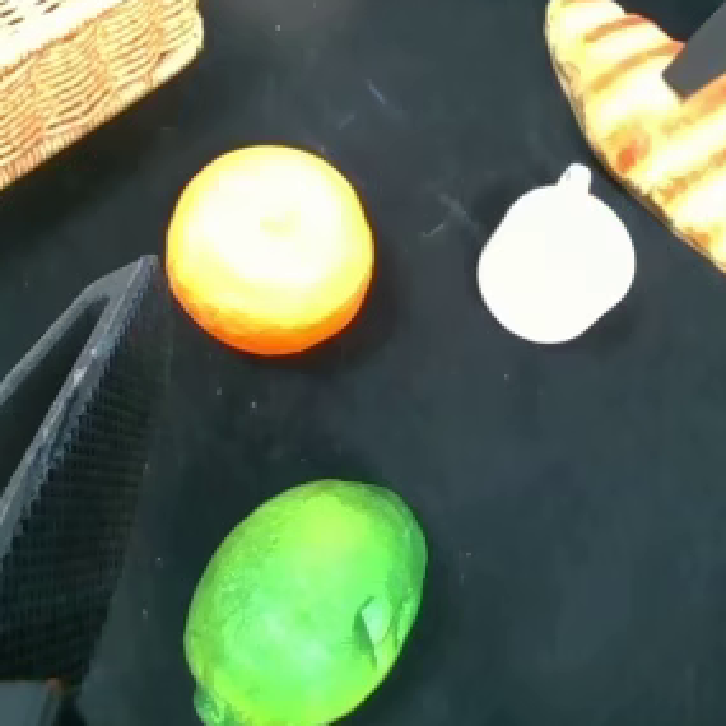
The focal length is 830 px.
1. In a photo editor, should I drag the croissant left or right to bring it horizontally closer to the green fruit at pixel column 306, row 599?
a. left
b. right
a
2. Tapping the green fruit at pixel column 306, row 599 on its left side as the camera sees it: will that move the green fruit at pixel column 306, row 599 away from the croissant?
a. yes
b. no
b
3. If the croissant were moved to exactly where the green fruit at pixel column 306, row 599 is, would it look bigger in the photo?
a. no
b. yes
b
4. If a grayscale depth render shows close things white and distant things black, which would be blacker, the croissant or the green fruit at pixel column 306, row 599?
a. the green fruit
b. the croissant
b
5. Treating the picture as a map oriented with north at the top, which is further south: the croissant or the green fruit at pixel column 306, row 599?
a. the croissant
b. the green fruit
b
